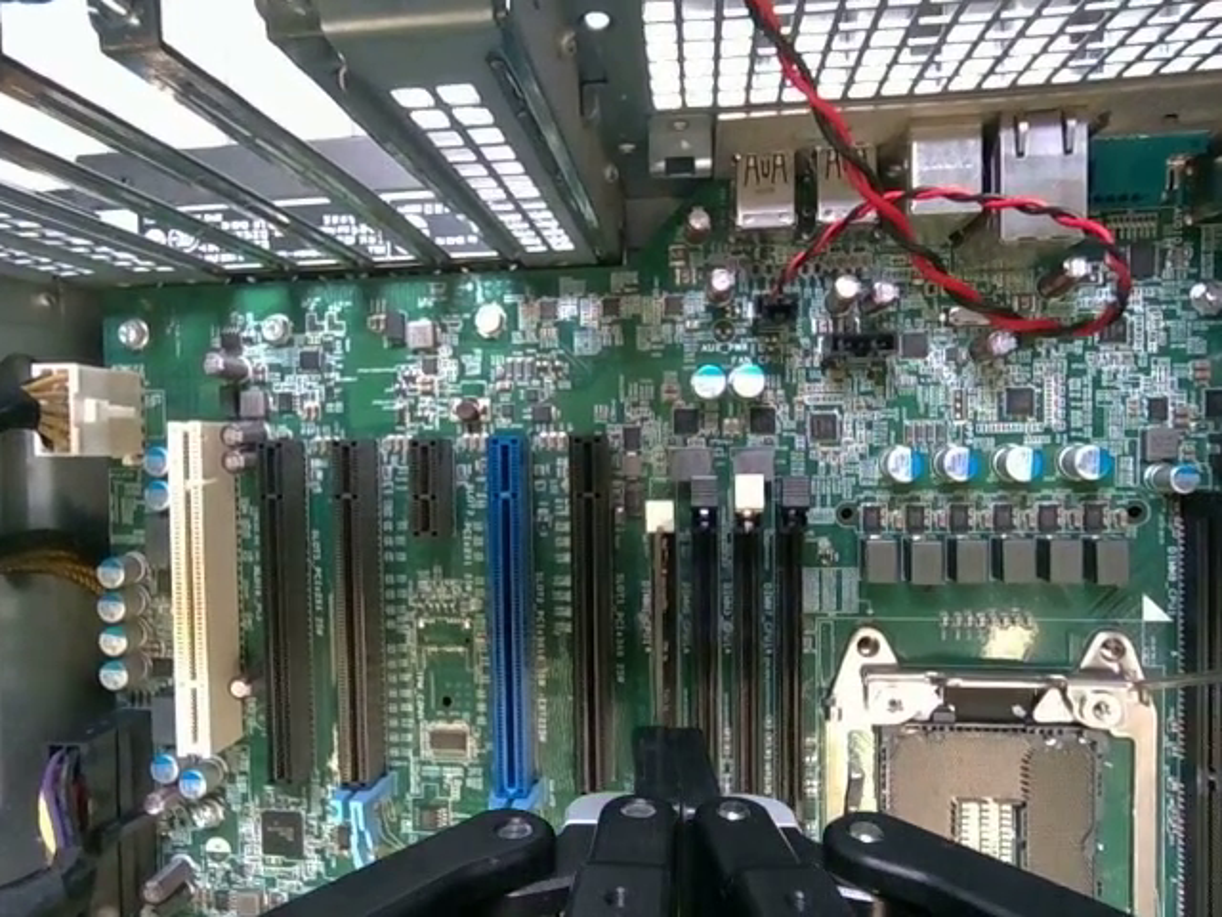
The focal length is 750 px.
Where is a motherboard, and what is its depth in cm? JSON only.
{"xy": [455, 530], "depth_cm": 19.7}
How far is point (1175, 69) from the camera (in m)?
0.137
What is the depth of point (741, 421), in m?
0.188
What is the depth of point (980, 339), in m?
0.174
